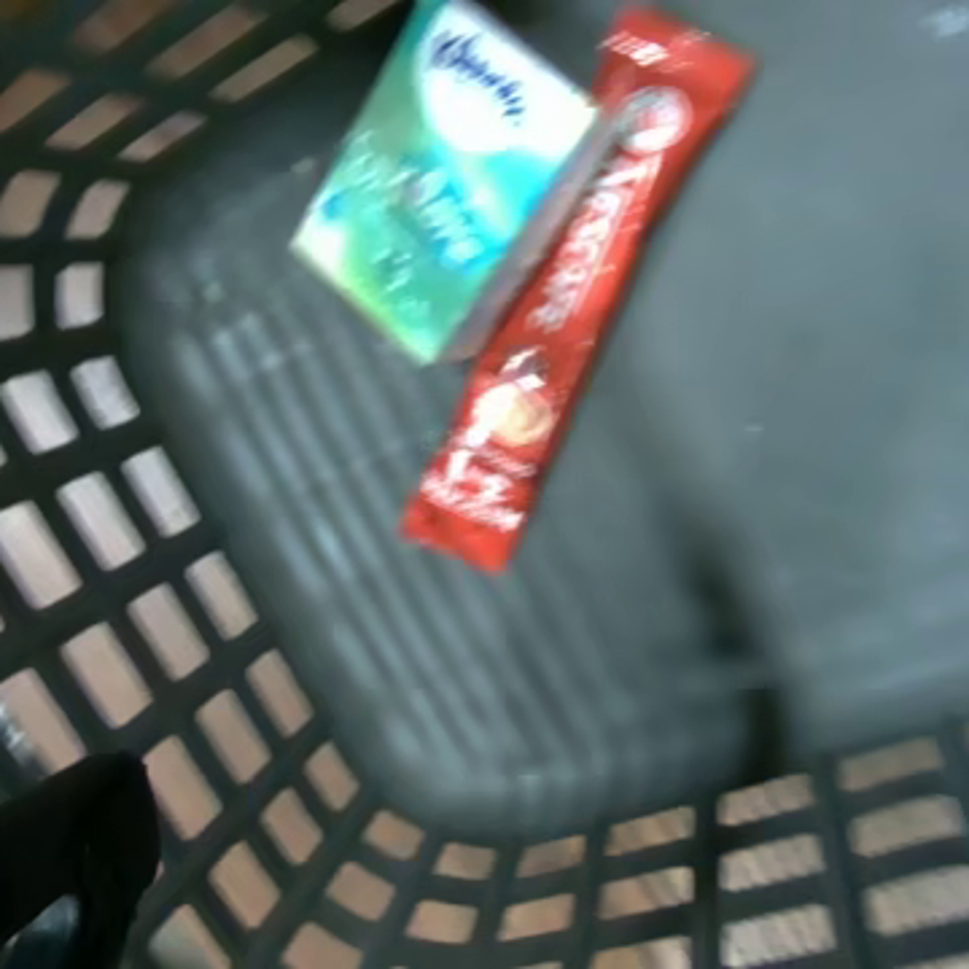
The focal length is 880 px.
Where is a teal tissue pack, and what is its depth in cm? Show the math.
Location: (458, 176)
Opposite edges: (361, 311), (530, 51)
Size in pixels = sqrt((530 - 361)**2 + (311 - 51)**2) = 310 px
Physical size ~ 7.4 cm
Distance = focal length * physical size / size in pixels = 880 * 7.4 / 310 = 21.0 cm
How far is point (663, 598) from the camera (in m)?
0.263
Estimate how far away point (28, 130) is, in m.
0.191
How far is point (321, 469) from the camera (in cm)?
27.1
